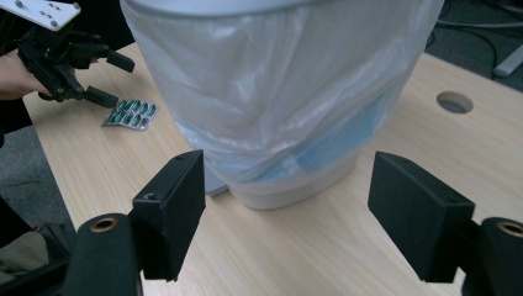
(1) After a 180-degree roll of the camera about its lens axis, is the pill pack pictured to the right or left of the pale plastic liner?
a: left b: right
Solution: b
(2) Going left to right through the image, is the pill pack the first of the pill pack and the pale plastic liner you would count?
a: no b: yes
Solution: b
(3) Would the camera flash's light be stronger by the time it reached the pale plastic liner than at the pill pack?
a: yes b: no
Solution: a
